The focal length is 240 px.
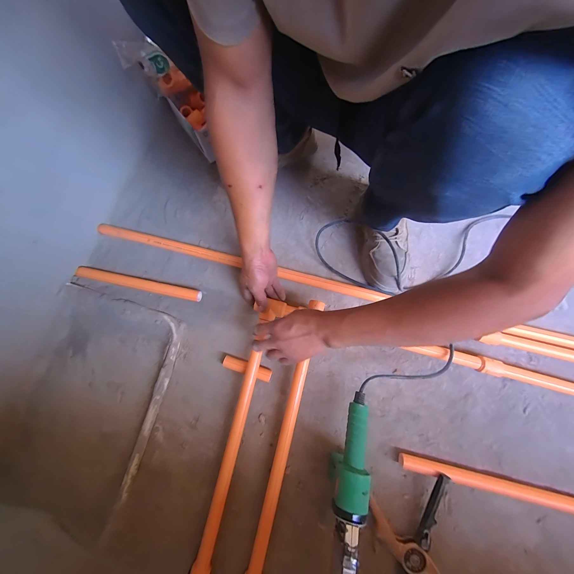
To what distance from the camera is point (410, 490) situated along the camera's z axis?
47.4 cm

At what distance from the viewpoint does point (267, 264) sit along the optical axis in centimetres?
48.1

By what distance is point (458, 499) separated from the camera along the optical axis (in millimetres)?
472

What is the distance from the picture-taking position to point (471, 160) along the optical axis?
173mm

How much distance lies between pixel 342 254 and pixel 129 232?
0.540 m

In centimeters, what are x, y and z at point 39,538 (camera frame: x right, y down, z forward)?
(-45.8, 46.6, 44.6)

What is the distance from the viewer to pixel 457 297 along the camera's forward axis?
26.8 centimetres

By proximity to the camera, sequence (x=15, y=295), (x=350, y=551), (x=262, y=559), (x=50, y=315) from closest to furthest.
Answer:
(x=350, y=551)
(x=262, y=559)
(x=15, y=295)
(x=50, y=315)

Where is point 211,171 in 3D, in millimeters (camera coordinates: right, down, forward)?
(-214, -326, 683)

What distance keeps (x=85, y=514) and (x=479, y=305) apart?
0.745m

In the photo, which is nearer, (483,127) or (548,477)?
(483,127)

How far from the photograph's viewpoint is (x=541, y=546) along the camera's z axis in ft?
1.453

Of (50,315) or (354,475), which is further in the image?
(50,315)

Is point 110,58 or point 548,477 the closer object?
point 548,477

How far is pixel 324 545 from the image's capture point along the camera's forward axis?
1.444 feet

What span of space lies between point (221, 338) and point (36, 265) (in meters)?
0.402

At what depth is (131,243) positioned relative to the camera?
0.636m

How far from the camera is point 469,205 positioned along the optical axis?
0.683 ft

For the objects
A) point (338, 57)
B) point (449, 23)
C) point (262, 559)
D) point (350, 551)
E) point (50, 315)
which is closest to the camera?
point (449, 23)

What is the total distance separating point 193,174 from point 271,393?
24.46 inches

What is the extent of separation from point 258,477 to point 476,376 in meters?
0.511

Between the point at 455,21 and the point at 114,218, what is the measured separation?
0.750m

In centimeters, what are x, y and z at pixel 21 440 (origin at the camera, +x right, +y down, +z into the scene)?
(-55.3, 31.9, 50.3)
